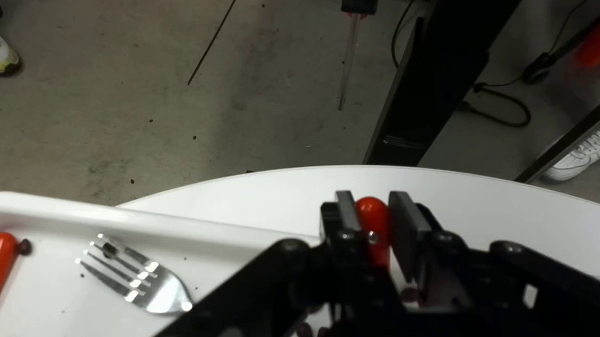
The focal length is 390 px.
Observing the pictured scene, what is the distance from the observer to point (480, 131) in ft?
3.912

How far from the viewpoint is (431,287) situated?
0.399 ft

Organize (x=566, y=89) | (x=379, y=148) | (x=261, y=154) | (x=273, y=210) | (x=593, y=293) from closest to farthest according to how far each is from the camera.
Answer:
(x=593, y=293), (x=273, y=210), (x=379, y=148), (x=261, y=154), (x=566, y=89)

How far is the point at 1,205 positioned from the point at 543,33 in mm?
1608

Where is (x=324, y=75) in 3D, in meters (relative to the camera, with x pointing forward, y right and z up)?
(1.231, 0.077, 0.293)

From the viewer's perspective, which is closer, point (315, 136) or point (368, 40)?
point (315, 136)

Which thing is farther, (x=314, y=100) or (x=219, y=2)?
(x=219, y=2)

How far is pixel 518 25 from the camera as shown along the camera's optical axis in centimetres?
137.8

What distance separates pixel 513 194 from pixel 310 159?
2.743 feet

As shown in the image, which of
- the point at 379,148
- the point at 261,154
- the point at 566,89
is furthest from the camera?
the point at 566,89

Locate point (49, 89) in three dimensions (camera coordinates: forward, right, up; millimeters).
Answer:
(1179, -758, 240)

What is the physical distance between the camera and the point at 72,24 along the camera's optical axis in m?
1.297

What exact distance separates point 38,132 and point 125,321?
1122 millimetres

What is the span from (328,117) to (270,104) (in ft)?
0.580

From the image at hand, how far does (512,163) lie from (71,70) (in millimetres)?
1365

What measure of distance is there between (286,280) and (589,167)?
4.360ft

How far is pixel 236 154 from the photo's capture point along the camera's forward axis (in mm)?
1092

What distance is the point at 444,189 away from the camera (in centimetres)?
26.6

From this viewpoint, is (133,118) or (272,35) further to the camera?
(272,35)

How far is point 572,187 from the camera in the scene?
1111mm

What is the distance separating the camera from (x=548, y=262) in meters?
0.114

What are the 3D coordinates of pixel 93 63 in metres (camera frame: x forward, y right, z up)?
(1.223, -0.647, 0.330)

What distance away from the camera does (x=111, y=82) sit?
1191 mm
